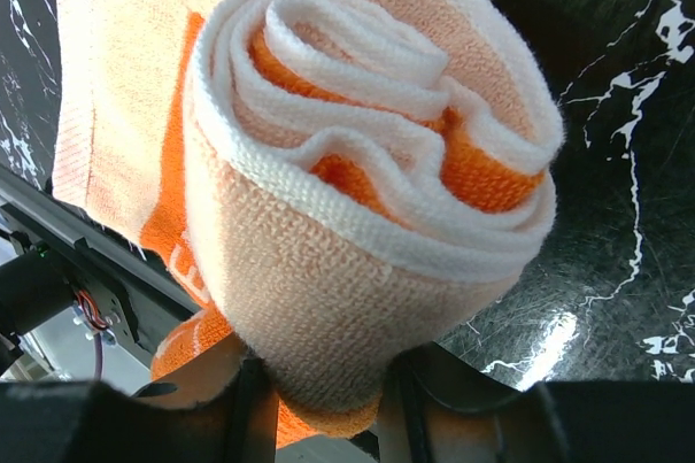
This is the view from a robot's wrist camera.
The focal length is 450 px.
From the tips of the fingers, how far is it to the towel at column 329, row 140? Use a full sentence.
The separation between the fingertips and the towel measures 7.9 centimetres.

